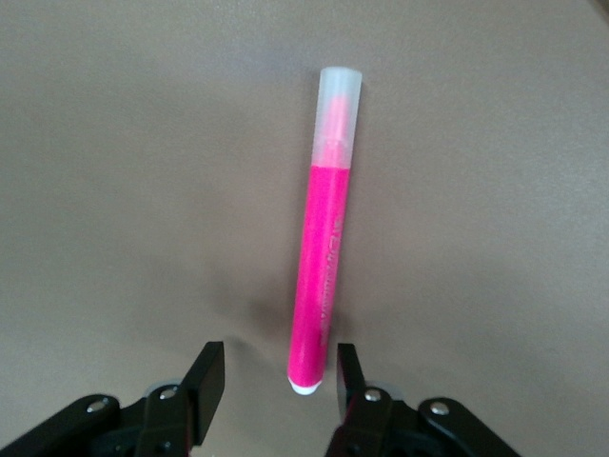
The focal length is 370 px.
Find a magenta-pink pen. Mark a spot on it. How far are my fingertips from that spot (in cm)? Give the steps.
Where the fingertips would meet: at (282, 364), depth ≈ 16.4 cm
Magenta-pink pen: at (324, 257), depth ≈ 14.3 cm
Forward = object depth - fingertip depth = 14.3 - 16.4 = -2.1 cm
Right of the fingertips ≈ 1.7 cm
Down from the fingertips ≈ -4.9 cm
Straight-line distance = sqrt(forward^2 + right^2 + down^2) = sqrt((-2.1)^2 + 1.7^2 + (-4.9)^2) = 5.6 cm
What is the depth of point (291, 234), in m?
0.154
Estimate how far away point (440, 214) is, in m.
0.146
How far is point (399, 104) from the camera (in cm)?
13.9
